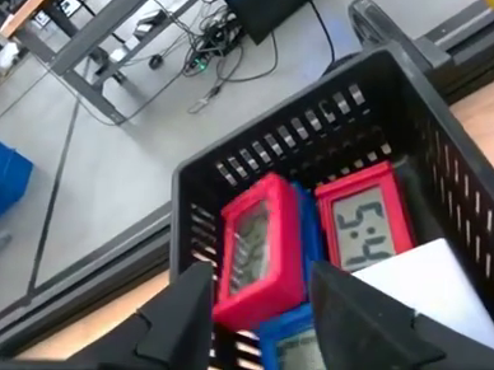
Gripper-to-black tray at (x=448, y=167) alignment offset, please.
Right by 6.9 centimeters and up by 1.9 centimeters.
How far apart are the fingertips and the red clock block at (x=256, y=251)?
~5.9 centimeters.
distance from camera to the black tray at (x=448, y=167)?
~14.3 centimeters.
